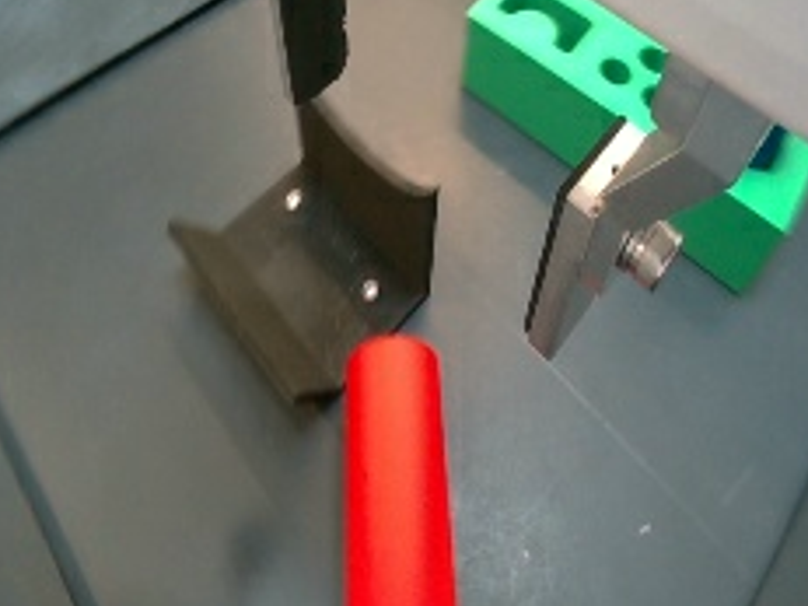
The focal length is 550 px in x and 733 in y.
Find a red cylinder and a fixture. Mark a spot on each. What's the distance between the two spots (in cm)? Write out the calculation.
Red cylinder: pixel (400, 548), depth ≈ 23.3 cm
Fixture: pixel (316, 253), depth ≈ 35.0 cm
Gap in the image plane ≈ 11.3 cm
Depth gap = 35.0 - 23.3 = 11.7 cm
Total distance = sqrt(gap in the image plane^2 + depth gap^2) = sqrt(11.3^2 + 11.7^2) = 16.3 cm
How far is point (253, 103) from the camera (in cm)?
41.9
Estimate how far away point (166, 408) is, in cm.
31.1
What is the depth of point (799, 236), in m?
0.37
